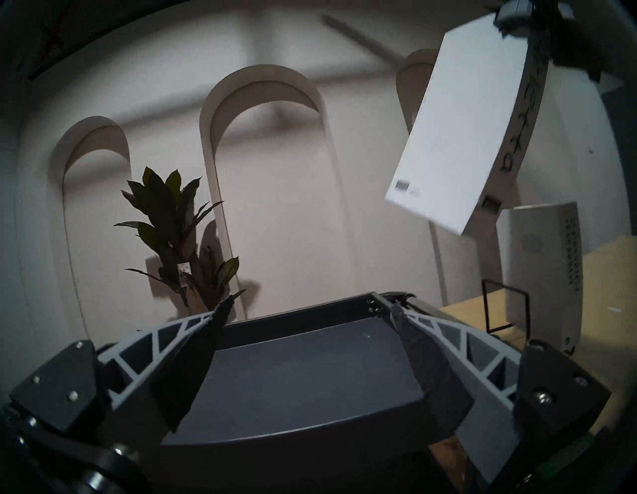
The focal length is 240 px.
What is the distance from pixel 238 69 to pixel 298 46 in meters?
0.421

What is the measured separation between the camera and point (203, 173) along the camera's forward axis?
141.1 centimetres

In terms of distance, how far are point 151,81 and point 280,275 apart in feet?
5.181

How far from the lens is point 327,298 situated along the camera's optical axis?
1654mm

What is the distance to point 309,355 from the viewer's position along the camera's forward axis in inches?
16.73

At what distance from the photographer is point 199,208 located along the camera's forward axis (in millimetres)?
1320

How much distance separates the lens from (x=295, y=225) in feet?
5.371

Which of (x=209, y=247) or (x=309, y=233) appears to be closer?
(x=209, y=247)

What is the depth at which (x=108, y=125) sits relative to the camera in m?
1.513

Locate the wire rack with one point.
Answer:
(505, 312)

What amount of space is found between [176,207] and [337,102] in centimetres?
113.9

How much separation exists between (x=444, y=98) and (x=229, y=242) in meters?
1.529

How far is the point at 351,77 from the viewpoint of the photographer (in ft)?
4.790

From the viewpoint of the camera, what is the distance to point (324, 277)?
1651mm

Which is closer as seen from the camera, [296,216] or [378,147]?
[378,147]

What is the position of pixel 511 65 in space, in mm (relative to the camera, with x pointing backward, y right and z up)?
(-184, 199, 178)

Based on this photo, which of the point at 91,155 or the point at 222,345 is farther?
the point at 91,155

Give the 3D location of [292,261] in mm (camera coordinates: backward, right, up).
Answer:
(-1640, -134, -109)

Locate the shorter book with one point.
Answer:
(541, 272)
